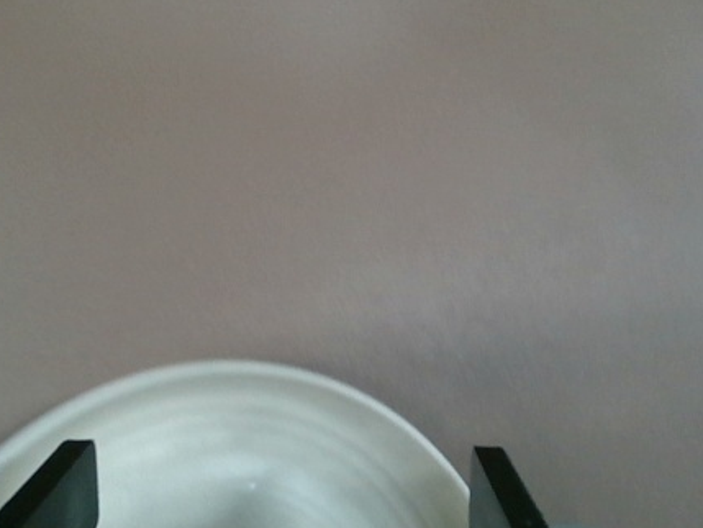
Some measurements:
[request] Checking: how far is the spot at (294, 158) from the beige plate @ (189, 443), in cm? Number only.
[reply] 11.5
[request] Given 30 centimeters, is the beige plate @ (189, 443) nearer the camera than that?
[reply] Yes.
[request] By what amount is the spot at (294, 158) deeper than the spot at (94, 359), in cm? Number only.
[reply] 4.0
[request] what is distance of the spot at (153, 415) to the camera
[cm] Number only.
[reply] 20.1
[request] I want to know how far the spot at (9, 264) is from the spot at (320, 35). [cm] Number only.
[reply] 15.4
